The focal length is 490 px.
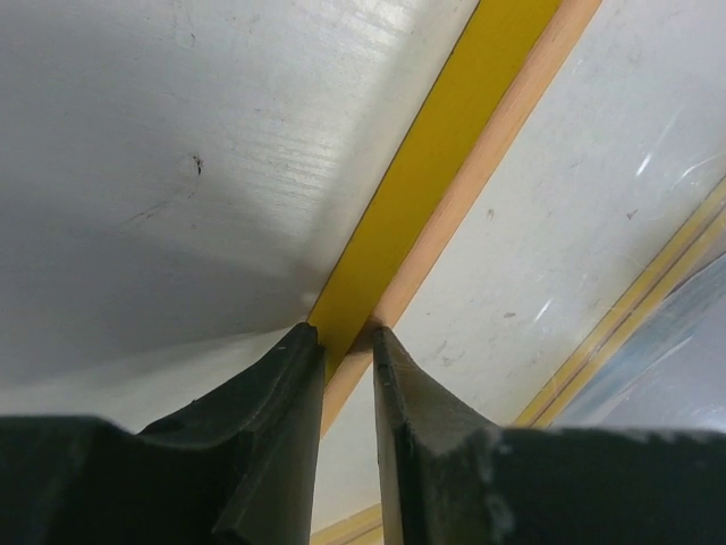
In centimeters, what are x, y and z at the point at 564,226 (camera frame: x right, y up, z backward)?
(9.5, 2.2, -23.1)

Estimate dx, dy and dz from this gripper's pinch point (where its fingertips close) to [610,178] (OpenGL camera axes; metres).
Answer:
(0.120, 0.062, -0.078)

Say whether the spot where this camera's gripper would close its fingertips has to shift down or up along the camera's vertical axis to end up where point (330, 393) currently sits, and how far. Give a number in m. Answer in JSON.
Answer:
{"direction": "down", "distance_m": 0.020}

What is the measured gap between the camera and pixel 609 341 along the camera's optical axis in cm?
43.2

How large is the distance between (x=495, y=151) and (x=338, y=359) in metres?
0.074

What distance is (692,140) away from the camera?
0.257 meters

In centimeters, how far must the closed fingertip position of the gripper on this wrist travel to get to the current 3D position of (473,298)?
9.2

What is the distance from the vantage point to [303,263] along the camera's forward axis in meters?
0.138

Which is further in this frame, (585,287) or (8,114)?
(585,287)

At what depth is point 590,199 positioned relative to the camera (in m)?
0.228

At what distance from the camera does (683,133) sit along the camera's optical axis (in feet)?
0.799

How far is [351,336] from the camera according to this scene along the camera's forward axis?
145 mm

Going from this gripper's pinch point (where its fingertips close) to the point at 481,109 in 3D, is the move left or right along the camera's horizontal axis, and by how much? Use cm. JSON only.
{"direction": "right", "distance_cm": 3.4}

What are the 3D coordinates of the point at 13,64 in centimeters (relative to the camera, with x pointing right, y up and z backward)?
(-5.2, 3.1, -7.2)

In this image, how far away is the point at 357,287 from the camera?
0.467 feet

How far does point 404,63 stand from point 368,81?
10mm

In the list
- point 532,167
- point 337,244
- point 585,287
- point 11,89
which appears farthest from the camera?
point 585,287

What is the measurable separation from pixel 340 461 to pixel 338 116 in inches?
7.58

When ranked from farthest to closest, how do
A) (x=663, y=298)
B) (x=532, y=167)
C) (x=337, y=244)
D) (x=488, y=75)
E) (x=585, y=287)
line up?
(x=663, y=298) → (x=585, y=287) → (x=532, y=167) → (x=337, y=244) → (x=488, y=75)

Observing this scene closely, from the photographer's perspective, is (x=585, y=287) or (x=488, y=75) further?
(x=585, y=287)

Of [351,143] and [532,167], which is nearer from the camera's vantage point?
[351,143]

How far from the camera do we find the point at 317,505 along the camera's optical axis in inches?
10.79

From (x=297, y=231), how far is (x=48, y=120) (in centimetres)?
6.2

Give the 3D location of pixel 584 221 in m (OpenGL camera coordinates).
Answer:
(0.109, 0.025, -0.242)

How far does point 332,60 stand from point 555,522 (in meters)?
0.097

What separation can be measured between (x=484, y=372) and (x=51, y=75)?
0.889 feet

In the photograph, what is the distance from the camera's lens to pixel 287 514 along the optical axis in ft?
0.285
